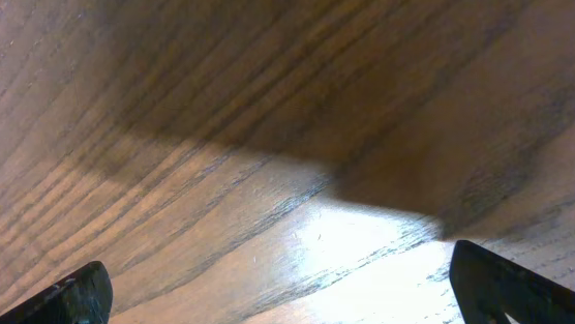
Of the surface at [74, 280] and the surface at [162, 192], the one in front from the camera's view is the surface at [74, 280].
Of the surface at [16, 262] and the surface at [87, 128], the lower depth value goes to the surface at [87, 128].
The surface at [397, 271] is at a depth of 4.5 inches.
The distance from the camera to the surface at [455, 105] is 3.9 inches.
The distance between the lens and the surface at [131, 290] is 5.4 inches.
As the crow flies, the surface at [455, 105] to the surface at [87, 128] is 4.9 inches.
